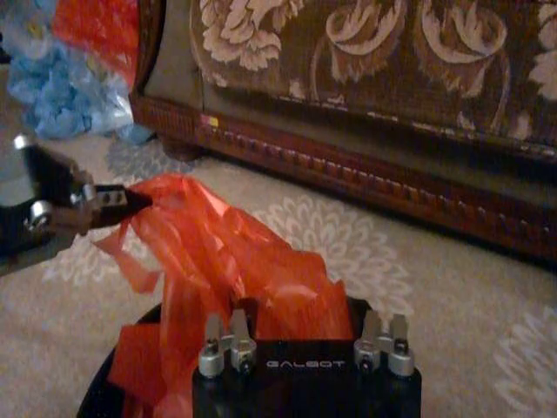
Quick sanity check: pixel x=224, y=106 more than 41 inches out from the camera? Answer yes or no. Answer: No.
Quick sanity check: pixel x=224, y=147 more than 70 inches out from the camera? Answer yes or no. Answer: No.
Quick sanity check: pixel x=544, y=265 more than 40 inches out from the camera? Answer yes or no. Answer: No.
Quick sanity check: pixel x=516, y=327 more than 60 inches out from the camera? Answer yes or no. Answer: No.
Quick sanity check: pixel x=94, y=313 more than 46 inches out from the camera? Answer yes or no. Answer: No.
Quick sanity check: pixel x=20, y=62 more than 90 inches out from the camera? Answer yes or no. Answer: No.
